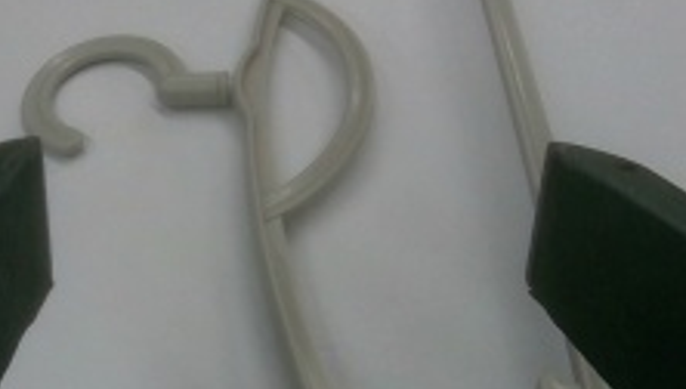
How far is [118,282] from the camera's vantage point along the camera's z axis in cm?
20.8

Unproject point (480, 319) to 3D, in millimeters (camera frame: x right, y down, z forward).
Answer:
(39, 36, 213)

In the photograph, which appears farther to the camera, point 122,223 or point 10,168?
point 122,223

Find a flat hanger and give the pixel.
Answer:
(301, 115)

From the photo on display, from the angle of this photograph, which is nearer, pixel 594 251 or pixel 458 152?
pixel 594 251

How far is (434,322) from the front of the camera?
0.21 m

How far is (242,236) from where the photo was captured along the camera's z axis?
222mm

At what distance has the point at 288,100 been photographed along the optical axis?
260 millimetres

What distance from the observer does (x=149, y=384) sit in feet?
0.62

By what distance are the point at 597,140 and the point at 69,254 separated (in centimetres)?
19.0

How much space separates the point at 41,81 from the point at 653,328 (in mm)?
235

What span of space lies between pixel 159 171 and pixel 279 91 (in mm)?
59

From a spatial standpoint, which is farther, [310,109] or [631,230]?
[310,109]

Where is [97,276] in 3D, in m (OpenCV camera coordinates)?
(-0.078, 0.026, 0.208)

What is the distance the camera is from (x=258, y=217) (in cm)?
21.7

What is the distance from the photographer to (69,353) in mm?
193

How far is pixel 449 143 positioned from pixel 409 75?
0.119 feet

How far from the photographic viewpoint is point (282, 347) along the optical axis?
201 mm
